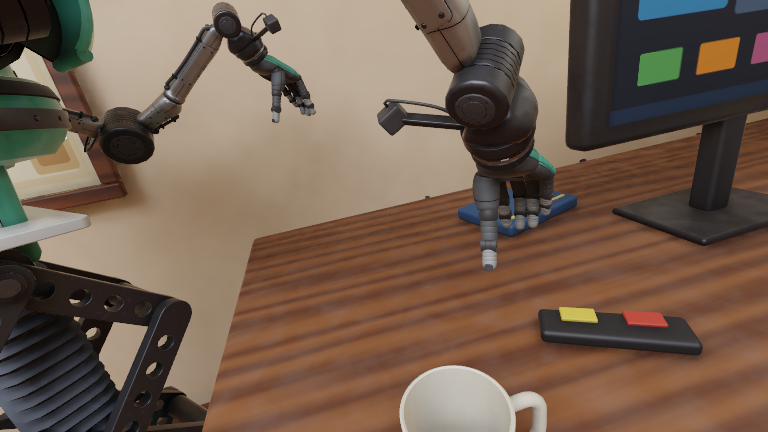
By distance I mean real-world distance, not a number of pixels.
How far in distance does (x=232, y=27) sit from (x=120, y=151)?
13.66 inches

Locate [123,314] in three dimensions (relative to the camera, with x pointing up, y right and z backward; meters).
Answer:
(-0.149, -0.395, -0.521)

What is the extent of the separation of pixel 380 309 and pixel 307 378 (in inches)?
6.00

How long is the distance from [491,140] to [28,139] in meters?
0.52

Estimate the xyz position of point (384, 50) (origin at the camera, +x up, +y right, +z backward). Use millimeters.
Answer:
(522, 2, -1082)

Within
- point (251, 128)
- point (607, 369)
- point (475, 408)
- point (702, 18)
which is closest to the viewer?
point (475, 408)

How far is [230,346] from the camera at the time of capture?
20.18 inches

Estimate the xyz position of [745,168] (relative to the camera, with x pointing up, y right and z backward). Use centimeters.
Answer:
(11.5, 87.9, -83.5)

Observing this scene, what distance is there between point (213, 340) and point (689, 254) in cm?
137.1

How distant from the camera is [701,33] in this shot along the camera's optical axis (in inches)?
19.72

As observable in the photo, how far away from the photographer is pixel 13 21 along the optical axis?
305 millimetres

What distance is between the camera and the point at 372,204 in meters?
1.24

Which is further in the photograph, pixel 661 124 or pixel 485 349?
pixel 661 124

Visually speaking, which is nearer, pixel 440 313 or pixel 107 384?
pixel 440 313

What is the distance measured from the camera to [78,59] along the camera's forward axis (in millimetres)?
358

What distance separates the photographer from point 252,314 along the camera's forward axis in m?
0.58

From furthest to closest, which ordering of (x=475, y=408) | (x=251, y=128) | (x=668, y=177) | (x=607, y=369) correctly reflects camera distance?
(x=251, y=128)
(x=668, y=177)
(x=607, y=369)
(x=475, y=408)

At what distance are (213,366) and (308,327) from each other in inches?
39.43

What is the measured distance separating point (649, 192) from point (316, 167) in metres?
0.92

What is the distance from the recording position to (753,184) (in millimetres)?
747

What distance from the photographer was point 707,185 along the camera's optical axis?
2.055 ft

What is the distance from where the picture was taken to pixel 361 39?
105.6cm
